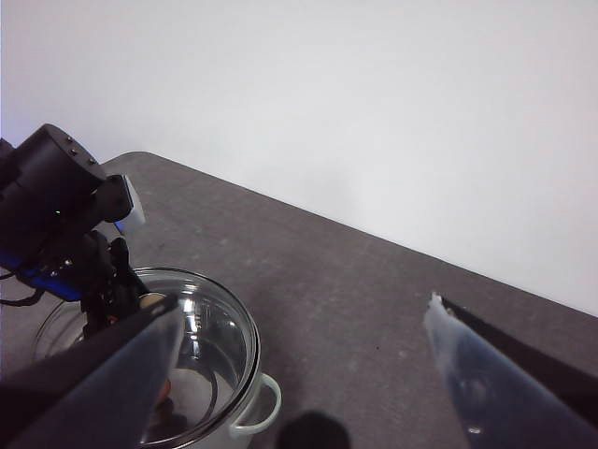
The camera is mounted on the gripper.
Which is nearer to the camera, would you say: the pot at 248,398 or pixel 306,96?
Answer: The pot at 248,398
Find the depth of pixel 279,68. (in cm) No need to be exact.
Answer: Roughly 82 centimeters
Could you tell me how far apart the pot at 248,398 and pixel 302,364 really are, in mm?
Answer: Roughly 203 millimeters
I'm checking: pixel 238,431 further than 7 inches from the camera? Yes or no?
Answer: Yes
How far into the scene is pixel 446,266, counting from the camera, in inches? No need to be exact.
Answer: Roughly 34 inches
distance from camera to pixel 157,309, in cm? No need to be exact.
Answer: Roughly 11 centimeters
